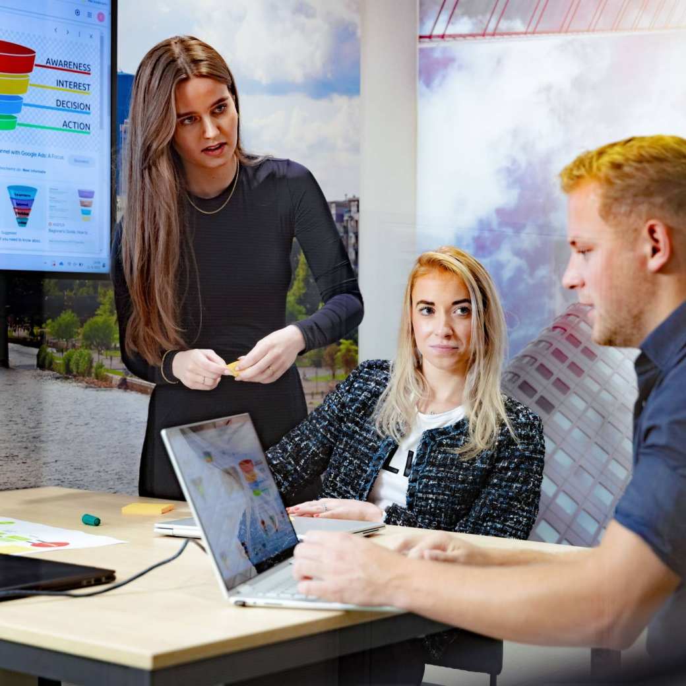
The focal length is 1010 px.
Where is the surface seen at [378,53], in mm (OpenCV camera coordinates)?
(78, -628, 2182)

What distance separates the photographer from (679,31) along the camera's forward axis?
1482 mm

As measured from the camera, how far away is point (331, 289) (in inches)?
96.3

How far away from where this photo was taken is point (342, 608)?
1330 millimetres

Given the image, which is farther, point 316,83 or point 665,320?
point 316,83

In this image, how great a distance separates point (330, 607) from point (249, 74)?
1698mm

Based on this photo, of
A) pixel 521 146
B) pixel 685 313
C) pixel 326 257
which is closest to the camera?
pixel 685 313

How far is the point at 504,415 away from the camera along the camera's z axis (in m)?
1.92

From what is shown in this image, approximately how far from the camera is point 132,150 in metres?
2.66

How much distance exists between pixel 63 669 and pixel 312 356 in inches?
54.4

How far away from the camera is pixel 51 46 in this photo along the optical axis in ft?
8.80

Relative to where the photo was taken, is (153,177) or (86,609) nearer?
(86,609)

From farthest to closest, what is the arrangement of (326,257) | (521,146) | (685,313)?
(326,257)
(521,146)
(685,313)

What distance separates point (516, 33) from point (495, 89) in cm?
10

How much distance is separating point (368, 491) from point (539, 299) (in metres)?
0.74

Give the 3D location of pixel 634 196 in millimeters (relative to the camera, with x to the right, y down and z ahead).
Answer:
(369, -185, 1273)

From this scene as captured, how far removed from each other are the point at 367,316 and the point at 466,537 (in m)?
0.57

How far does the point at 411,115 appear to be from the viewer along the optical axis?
1968mm

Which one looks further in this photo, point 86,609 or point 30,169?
point 30,169

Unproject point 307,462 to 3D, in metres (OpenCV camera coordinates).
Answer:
(-0.08, 0.29, 2.40)

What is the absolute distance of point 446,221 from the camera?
1831mm

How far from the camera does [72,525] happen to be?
81.4 inches

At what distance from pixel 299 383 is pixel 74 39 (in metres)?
1.11
